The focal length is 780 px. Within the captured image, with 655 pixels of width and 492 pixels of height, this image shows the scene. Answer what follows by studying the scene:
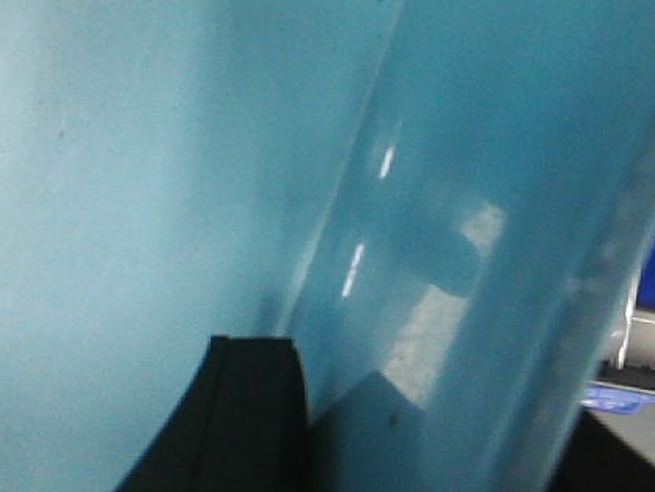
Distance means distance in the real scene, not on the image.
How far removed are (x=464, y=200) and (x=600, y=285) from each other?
1.19 inches

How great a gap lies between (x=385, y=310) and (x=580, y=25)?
46mm

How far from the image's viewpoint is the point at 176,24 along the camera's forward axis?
0.157m

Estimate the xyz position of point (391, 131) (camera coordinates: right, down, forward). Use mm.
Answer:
(12, -21, 141)

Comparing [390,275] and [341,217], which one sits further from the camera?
[341,217]

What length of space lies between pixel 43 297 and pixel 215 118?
2.02 inches

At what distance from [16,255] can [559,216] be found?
126mm

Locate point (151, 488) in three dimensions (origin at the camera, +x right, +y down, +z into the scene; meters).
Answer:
(-0.017, 0.023, 0.078)

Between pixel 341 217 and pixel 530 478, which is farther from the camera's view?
pixel 341 217

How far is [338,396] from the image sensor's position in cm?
10.7

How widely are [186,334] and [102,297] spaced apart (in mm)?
19

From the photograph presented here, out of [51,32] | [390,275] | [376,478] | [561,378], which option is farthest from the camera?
[51,32]

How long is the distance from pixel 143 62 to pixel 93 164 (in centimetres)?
2.3

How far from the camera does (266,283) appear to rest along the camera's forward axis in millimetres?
171

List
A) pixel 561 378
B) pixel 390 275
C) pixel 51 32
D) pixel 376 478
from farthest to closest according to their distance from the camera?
pixel 51 32 → pixel 390 275 → pixel 376 478 → pixel 561 378

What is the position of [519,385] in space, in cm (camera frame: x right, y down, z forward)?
(1.6, 1.2, 6.6)

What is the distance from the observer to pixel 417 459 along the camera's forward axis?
79 millimetres

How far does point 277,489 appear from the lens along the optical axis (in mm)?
77

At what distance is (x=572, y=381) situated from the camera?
66 millimetres

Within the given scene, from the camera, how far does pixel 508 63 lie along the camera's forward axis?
0.092m

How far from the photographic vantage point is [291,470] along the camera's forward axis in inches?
3.35

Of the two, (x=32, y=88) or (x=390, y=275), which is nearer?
(x=390, y=275)

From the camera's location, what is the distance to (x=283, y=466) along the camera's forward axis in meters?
0.082
